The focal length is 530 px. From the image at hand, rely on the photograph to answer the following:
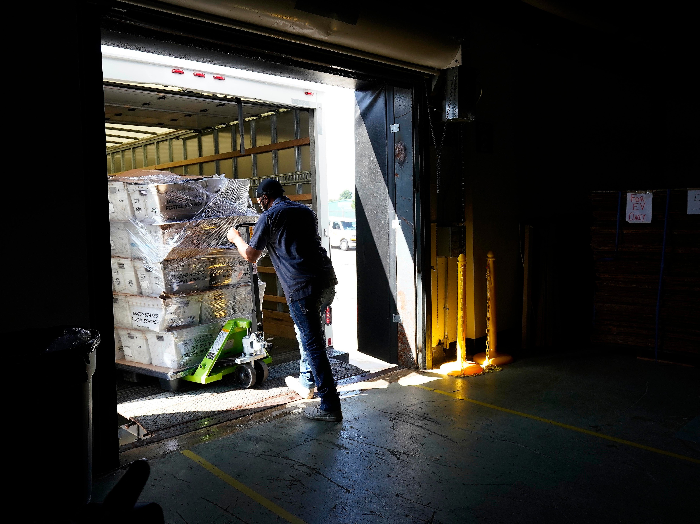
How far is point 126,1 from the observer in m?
3.58

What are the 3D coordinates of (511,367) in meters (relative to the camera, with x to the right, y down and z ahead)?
(1.90, 1.24, 6.26)

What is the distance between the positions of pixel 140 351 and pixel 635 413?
16.0ft

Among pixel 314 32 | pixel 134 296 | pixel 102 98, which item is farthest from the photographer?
pixel 134 296

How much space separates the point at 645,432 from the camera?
4281mm

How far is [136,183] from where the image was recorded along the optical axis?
5.49 metres

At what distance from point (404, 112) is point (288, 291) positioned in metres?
2.54

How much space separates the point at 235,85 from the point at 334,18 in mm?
1767

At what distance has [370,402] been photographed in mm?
5098

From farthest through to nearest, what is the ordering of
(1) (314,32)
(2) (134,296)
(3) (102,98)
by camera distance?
(2) (134,296) → (1) (314,32) → (3) (102,98)

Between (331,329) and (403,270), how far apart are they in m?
1.24

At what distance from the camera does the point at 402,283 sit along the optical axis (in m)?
6.14

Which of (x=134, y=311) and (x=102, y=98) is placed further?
(x=134, y=311)

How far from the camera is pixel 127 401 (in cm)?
529

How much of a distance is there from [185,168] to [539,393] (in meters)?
6.52

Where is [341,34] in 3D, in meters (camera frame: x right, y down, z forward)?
(-0.08, -1.95, 4.57)

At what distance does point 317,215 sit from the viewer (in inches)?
257

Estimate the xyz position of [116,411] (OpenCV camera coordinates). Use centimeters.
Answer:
(-161, 104, 370)

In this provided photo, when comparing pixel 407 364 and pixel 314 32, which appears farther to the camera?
pixel 407 364

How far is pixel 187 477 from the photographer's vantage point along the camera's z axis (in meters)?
3.64

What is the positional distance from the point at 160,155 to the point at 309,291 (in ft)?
19.9

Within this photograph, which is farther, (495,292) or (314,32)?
(495,292)

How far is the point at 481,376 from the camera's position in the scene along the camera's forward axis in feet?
19.5
